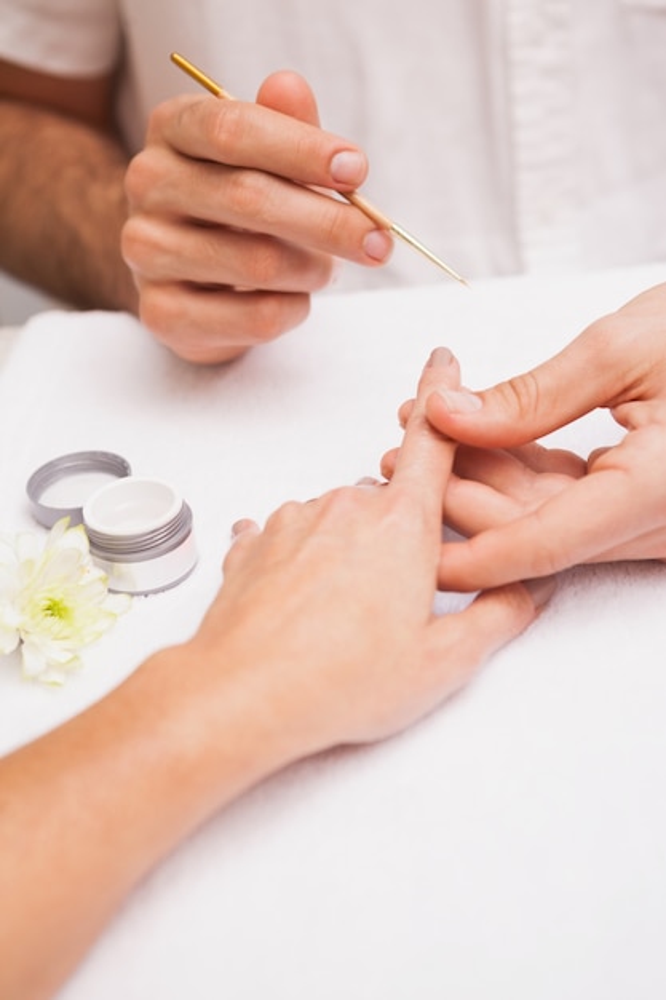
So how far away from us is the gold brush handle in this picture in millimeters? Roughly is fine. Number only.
659
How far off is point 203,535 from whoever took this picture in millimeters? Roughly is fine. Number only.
635
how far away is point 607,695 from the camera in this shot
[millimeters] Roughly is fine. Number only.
554
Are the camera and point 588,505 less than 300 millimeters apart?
nope
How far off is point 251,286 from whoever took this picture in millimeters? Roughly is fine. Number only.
687
